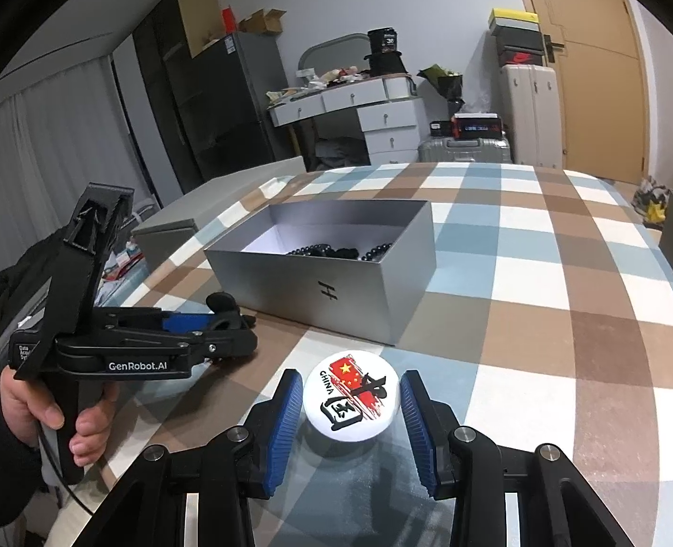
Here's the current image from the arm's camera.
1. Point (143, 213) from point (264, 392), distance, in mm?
about 1800 mm
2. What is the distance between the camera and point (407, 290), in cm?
about 19.1 cm
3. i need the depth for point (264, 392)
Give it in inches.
about 7.1 in
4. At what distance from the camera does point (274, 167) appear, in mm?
about 682 mm
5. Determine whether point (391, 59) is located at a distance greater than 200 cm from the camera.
no
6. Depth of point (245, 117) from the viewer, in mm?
about 1822 mm
